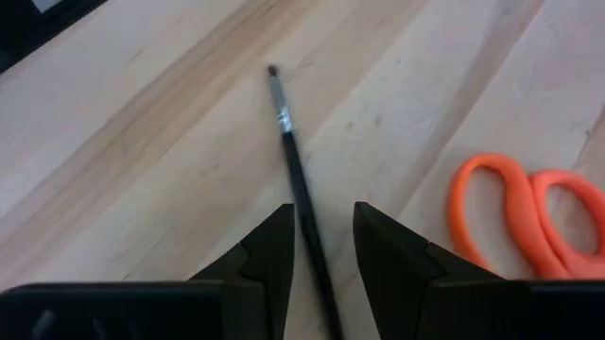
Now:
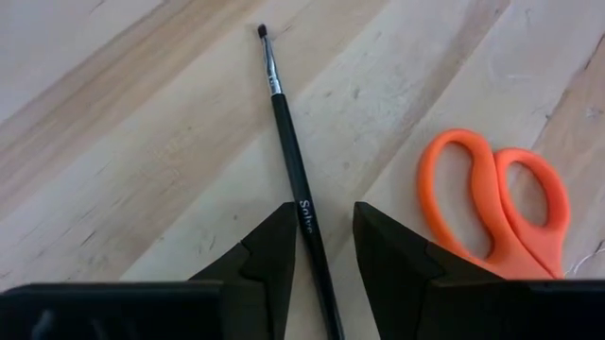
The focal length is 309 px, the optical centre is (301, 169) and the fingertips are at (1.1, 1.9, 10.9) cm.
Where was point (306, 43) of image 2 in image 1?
[324, 77]
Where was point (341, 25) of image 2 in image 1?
[358, 57]
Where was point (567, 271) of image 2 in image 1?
out of view
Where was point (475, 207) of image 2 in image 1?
[512, 232]
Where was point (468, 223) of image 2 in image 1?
[505, 249]
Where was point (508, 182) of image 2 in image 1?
[547, 205]
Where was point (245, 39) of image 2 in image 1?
[263, 77]
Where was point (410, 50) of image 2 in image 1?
[430, 76]
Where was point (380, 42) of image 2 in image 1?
[399, 68]
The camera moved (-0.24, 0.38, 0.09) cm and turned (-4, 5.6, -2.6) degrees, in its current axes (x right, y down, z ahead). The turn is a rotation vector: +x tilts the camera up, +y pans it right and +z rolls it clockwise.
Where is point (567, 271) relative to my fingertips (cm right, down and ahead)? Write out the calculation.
Same point in image 1: out of view, so can't triangulate
Depth by eye ≈ 10.6 cm
Right of the camera ≈ 9.3 cm
Down from the camera ≈ 3.5 cm
From the fingertips = (right, down, depth) − fingertips = (9.3, 3.5, 10.6) − (1.1, 1.9, 10.9) = (8.2, 1.6, -0.3) cm
Between the fingers? no
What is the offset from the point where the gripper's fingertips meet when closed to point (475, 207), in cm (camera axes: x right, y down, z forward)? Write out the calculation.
Same point in image 1: (512, 232)
Lens distortion: small
With the camera's turn undone = (512, 232) rotated by (4, -5.6, 2.6) degrees = (466, 215)
Disparity in x = 466 − 475 = -9 px, too small to triangulate
Depth by eye ≈ 11.0 cm
Right of the camera = (x − centre x) × depth / focal length = (475 − 301) × 11.0 / 309 = 6.2 cm
Down from the camera = (y − centre y) × depth / focal length = (207 − 169) × 11.0 / 309 = 1.4 cm
From the fingertips = (right, down, depth) − fingertips = (6.2, 1.4, 11.0) − (1.1, 1.9, 10.9) = (5.1, -0.5, 0.1) cm
Between the fingers? no
